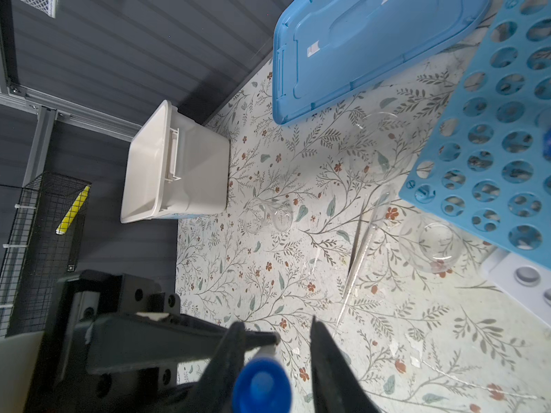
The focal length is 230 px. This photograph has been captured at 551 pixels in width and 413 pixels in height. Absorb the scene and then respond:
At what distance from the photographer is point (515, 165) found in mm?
177

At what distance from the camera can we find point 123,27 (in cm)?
48.5

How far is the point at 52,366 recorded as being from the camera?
10.3cm

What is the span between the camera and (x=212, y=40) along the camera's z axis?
0.531 m

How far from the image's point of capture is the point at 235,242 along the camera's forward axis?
543 mm

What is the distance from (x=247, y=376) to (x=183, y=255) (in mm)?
735

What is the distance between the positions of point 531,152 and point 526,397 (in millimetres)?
192

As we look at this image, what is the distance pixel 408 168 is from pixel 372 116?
0.091 m

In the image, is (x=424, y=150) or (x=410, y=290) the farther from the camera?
(x=410, y=290)

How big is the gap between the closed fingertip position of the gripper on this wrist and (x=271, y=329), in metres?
0.366

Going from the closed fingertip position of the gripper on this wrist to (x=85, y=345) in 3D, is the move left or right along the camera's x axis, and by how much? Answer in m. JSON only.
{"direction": "left", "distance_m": 0.080}

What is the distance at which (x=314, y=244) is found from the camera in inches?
14.84

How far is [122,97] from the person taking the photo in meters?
0.674

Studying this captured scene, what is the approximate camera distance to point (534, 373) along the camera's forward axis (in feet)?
0.640

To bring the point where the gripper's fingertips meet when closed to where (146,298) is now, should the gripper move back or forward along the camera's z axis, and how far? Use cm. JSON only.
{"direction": "forward", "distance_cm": 5.3}

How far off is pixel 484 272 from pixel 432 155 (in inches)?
4.45

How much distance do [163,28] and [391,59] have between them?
473 mm

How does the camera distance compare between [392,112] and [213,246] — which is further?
[213,246]

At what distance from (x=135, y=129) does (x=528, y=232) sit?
0.946 meters

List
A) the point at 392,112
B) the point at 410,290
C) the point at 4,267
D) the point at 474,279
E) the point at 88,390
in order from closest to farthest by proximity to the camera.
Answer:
1. the point at 88,390
2. the point at 474,279
3. the point at 410,290
4. the point at 392,112
5. the point at 4,267

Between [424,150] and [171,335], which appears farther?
[424,150]

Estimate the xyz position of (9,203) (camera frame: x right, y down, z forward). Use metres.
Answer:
(-0.641, -0.006, 0.563)

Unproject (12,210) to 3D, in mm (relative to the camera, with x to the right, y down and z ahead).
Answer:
(-634, 8, 564)

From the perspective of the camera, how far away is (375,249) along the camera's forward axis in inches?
11.97

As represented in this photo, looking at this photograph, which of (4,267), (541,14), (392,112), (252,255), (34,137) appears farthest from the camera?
(34,137)

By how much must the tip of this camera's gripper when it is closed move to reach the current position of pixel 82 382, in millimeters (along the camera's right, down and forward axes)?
(-79, 19, 2)

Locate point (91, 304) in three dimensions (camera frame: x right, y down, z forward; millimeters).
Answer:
(-93, 46, 119)
